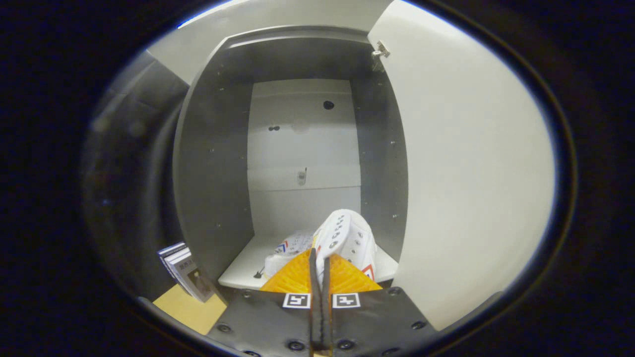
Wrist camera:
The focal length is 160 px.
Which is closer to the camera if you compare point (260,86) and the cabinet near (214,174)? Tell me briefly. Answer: Depth-wise, of point (260,86) and the cabinet near (214,174), the nearer is the cabinet near (214,174).
